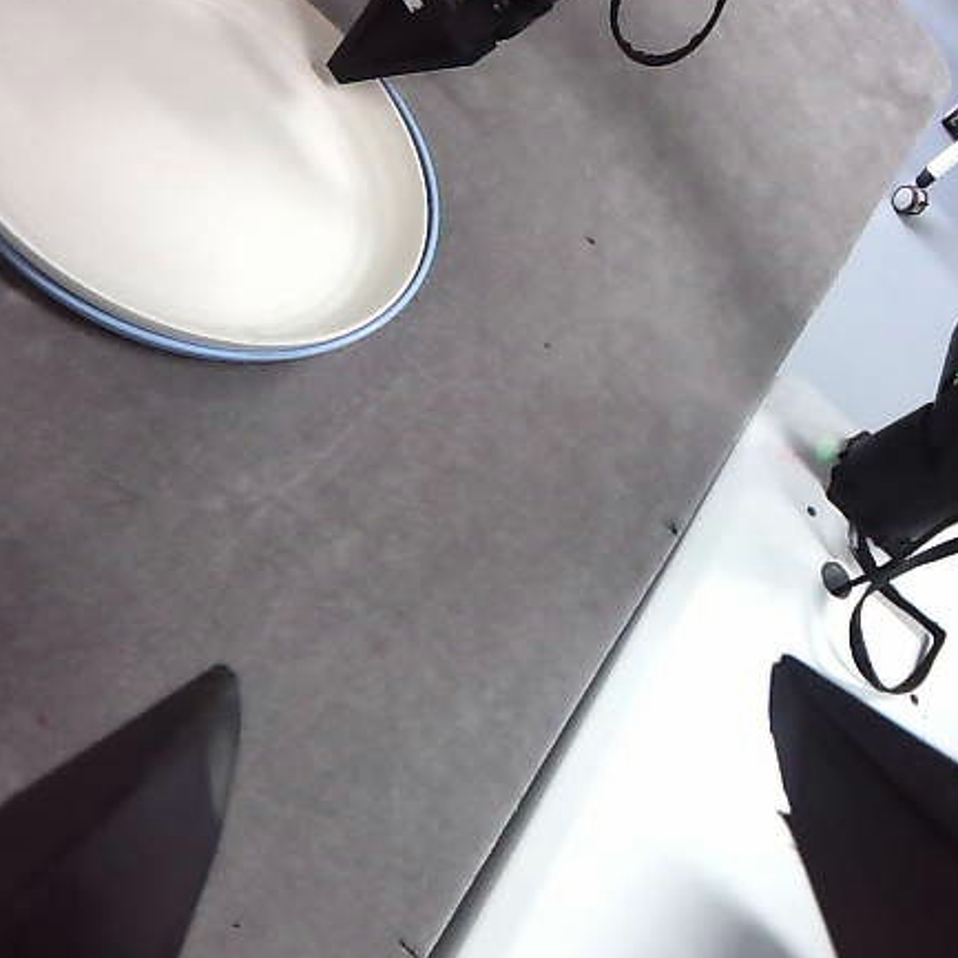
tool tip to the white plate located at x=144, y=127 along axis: 12.9 inches
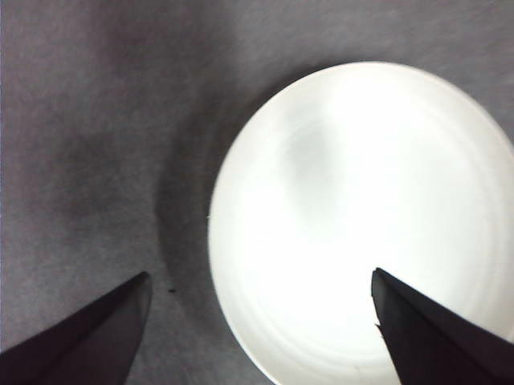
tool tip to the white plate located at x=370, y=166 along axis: 4.9 inches
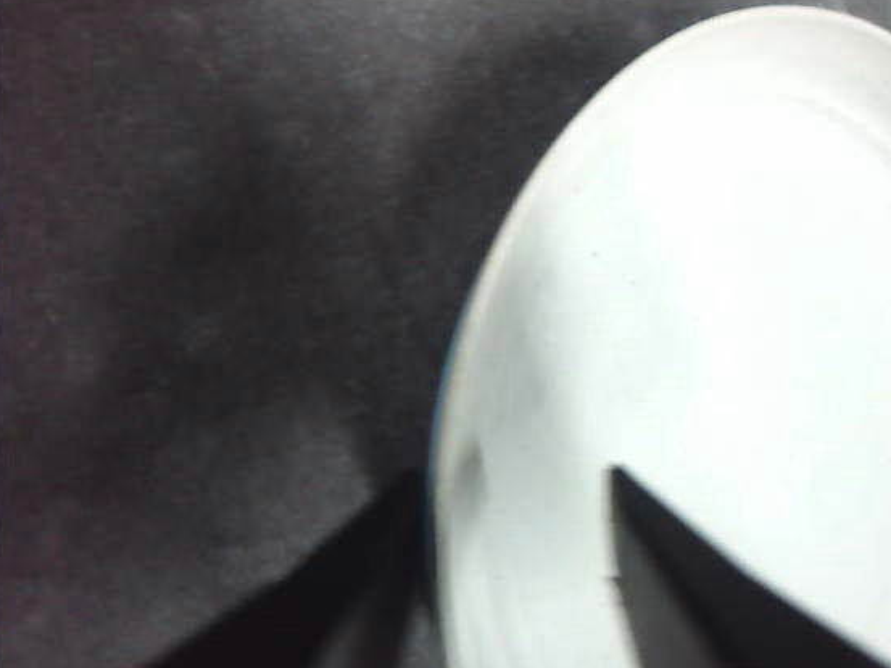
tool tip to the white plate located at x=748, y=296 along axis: 2.7 inches
